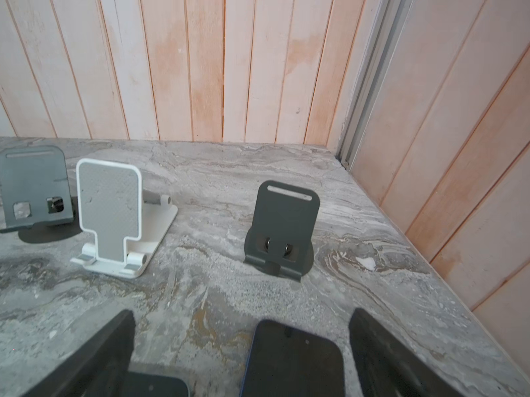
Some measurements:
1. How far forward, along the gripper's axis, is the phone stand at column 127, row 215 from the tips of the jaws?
roughly 0.120 m
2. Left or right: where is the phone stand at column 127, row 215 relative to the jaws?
left
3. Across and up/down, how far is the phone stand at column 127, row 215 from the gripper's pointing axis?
left by 0.105 m / down by 0.025 m
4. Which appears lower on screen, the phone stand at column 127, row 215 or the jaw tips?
the jaw tips
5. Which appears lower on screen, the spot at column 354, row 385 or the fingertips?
the spot at column 354, row 385
